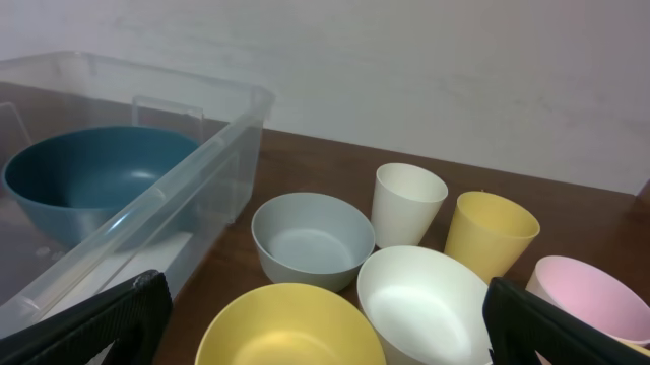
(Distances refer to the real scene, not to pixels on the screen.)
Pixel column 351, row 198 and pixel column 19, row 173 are 35.5 centimeters apart.
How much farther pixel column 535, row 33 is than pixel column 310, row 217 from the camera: 12.2 centimeters.
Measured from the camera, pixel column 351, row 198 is 46.3 centimeters away.
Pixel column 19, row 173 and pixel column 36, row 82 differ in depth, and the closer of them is pixel column 19, row 173.
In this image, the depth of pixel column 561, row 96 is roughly 53.9 centimeters.
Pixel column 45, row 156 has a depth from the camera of 31.6 centimeters.
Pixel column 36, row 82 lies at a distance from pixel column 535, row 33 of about 66.7 centimeters.
